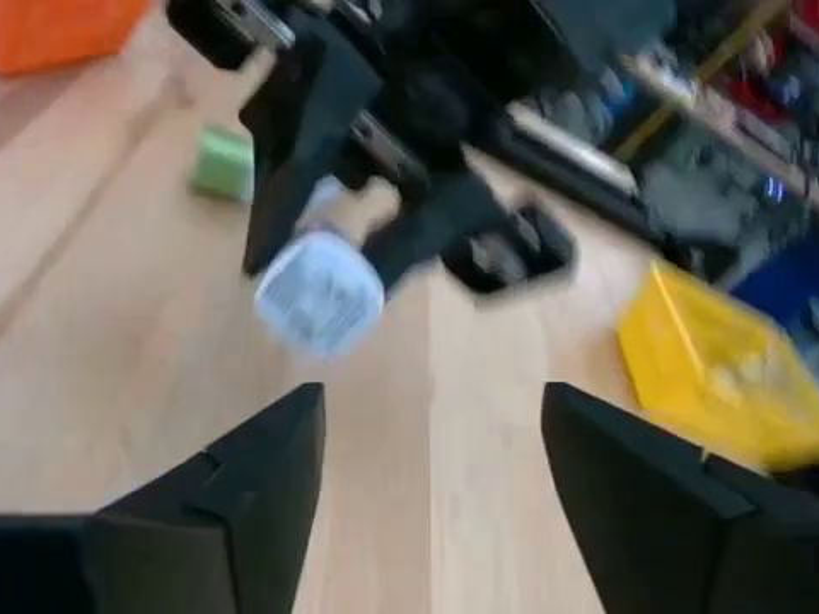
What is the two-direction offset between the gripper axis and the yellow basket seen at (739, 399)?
Aligning the claw with the yellow basket seen at (739, 399) in the gripper's frame takes 22.0 centimetres right and 12.3 centimetres down.
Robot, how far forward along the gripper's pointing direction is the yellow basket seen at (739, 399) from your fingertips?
About 21.5 centimetres.
